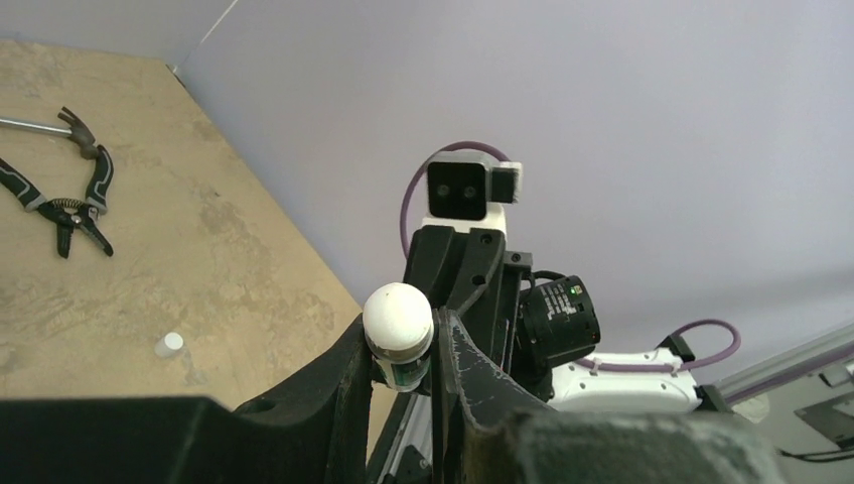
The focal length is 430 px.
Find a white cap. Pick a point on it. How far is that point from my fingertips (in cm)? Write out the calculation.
Where the fingertips would meet: at (410, 317), depth ≈ 14.8 cm
White cap: at (396, 312), depth ≈ 10.9 cm
Forward = object depth − fingertip depth = 10.9 − 14.8 = -3.9 cm
Right of the fingertips ≈ -0.1 cm
Down from the fingertips ≈ -0.8 cm
Straight-line distance = √(forward² + right² + down²) = √((-3.9)² + (-0.1)² + (-0.8)²) = 4.0 cm
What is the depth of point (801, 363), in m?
0.688
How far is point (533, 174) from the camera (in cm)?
71.6
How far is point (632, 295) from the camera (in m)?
0.737
